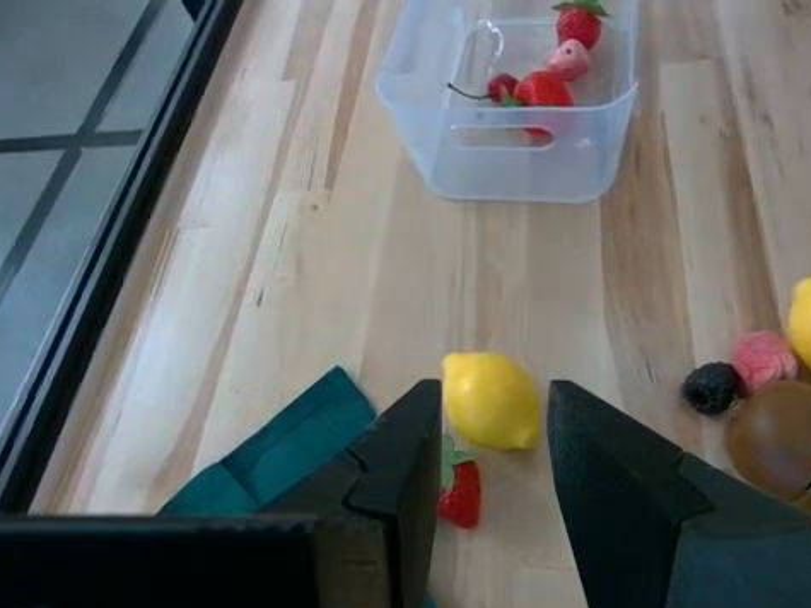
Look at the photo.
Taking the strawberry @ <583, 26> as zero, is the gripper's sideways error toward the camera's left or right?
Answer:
left
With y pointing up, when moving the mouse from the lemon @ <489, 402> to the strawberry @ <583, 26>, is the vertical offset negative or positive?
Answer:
positive
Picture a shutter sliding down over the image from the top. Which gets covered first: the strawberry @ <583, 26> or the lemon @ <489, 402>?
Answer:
the strawberry
